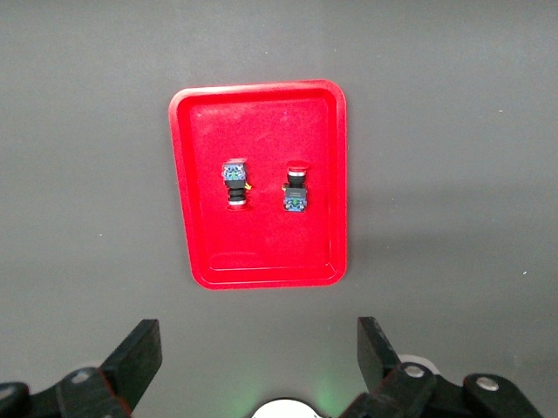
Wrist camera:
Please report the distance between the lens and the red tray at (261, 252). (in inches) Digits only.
23.5

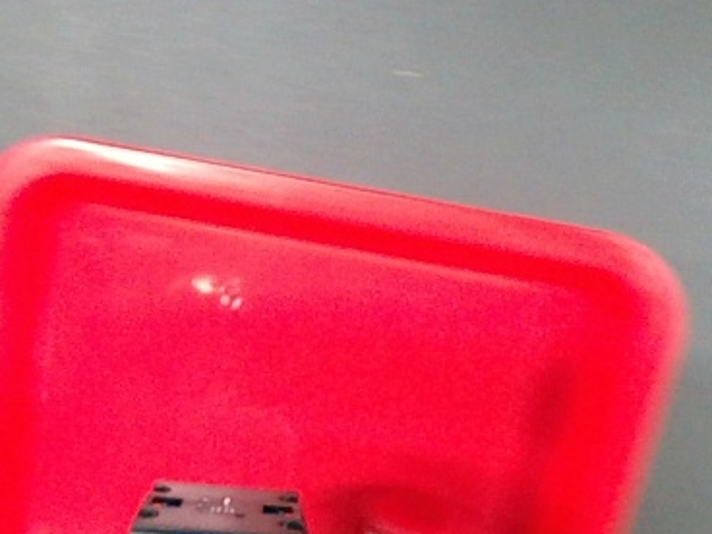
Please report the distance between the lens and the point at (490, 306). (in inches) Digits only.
12.2

